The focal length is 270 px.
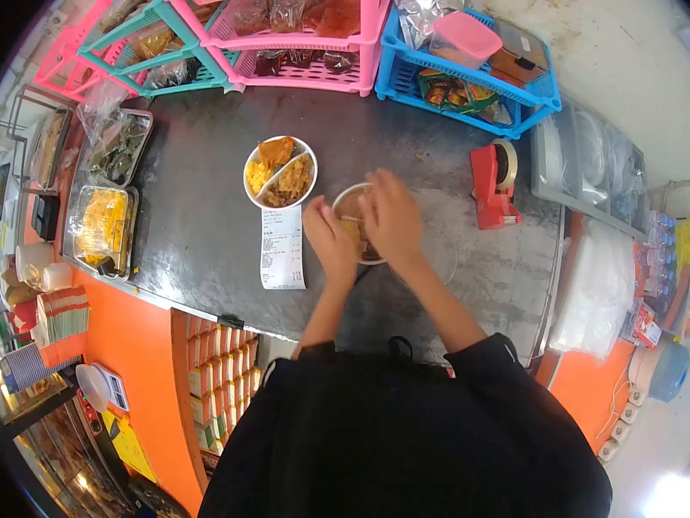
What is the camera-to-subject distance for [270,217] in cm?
49.0

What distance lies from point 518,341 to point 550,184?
0.361 metres

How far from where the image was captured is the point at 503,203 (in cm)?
40.4

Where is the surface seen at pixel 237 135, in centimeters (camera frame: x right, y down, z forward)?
(-23.3, -26.3, 49.2)

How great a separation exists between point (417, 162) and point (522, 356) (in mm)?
493

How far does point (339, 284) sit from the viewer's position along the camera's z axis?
369 millimetres

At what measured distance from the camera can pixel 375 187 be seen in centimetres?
37.6

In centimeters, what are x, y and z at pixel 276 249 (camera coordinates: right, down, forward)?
(-12.6, -1.7, 47.6)

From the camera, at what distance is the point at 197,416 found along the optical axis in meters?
0.730

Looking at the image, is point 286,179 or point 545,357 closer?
point 286,179

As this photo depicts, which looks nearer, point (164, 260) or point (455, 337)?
point (455, 337)

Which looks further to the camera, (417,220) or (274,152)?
(274,152)

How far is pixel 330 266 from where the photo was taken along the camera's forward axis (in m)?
0.375

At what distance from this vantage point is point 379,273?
1.675 ft

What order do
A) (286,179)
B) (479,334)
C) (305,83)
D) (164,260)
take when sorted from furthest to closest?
(164,260) > (305,83) > (286,179) > (479,334)

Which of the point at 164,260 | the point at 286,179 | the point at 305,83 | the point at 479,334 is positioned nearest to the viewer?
the point at 479,334

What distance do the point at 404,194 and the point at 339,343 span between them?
291mm

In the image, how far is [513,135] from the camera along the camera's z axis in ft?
1.331

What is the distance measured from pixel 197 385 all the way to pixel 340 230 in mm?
767

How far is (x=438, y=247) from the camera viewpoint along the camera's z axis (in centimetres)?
47.9

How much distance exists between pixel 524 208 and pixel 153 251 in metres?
0.848

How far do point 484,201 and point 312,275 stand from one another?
356 mm

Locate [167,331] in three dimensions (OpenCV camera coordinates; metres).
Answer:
(-0.430, 0.167, 0.514)
